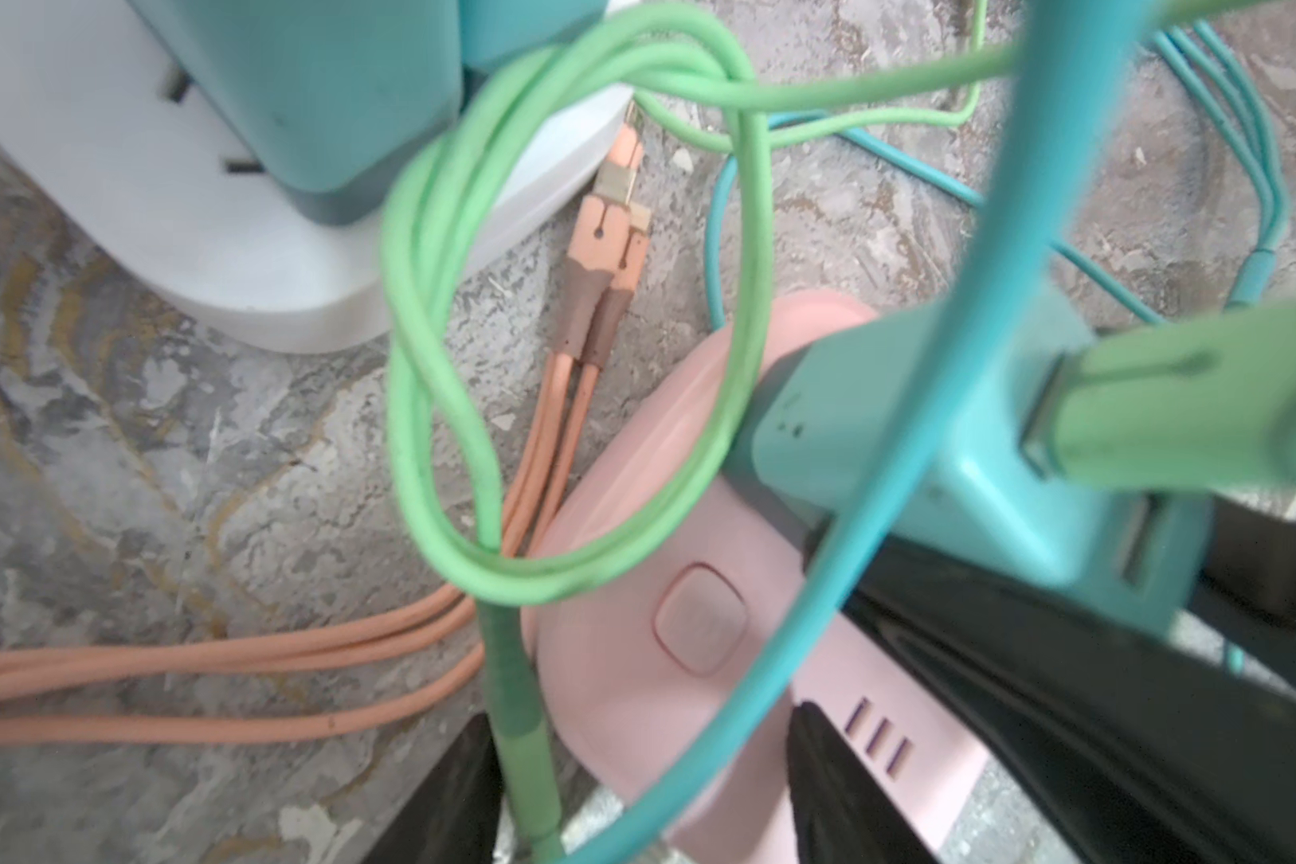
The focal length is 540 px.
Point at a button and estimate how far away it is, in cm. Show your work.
Location: (702, 611)
Opposite edges: (671, 655), (729, 585)
Apparent span = √((729 − 671)² + (655 − 585)²) = 91 px
Real span ≈ 1.5 cm
Distance = focal length × real span ÷ apparent span = 540 × 1.5 ÷ 91 = 8.9 cm
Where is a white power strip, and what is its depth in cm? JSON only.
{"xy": [17, 21], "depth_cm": 6.8}
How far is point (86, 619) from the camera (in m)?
0.089
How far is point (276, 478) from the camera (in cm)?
10.0
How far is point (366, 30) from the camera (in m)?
0.049
